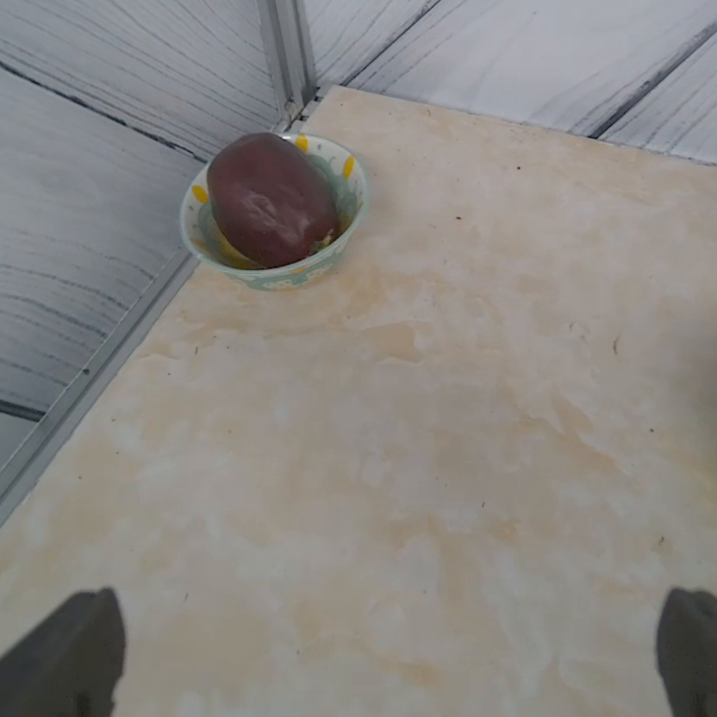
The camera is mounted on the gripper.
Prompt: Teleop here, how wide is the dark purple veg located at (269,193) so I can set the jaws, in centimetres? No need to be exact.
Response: I'd estimate 7 cm.

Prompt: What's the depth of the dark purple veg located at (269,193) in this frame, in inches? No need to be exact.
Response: The depth is 13 in.

